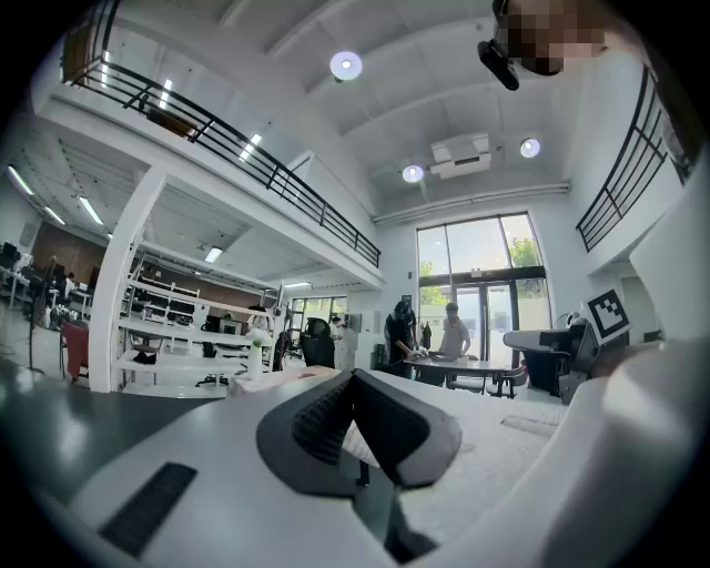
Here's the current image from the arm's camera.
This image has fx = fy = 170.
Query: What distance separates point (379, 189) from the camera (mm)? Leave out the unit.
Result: 5113
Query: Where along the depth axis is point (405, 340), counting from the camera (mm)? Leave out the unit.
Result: 2215
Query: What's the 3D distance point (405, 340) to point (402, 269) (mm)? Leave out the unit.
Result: 2927
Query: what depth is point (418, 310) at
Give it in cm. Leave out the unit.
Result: 435.2
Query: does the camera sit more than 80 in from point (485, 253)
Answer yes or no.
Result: yes
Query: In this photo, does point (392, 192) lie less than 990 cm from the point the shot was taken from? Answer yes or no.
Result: yes
